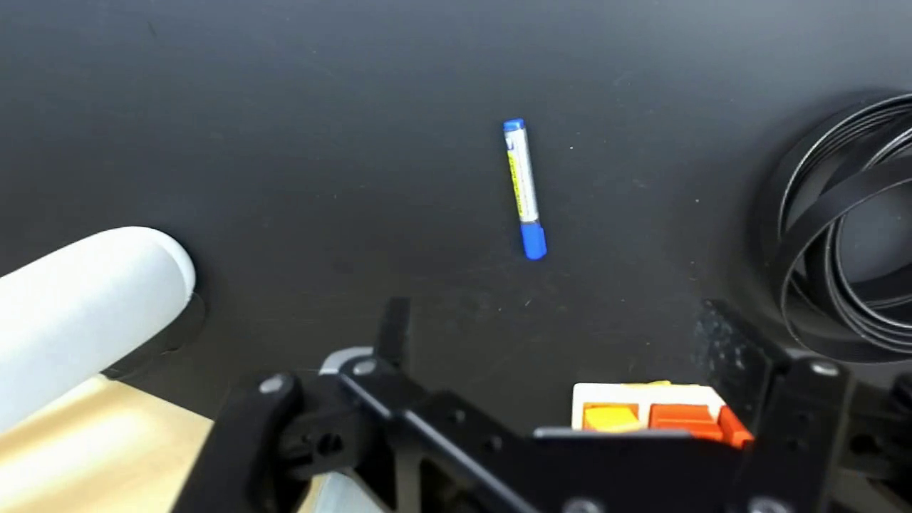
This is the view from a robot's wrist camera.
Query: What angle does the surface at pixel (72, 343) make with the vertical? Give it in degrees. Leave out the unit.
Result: 0
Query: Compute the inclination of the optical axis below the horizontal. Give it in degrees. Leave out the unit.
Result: 65
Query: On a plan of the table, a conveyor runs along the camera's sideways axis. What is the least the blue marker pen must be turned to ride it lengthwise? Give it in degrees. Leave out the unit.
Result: 77
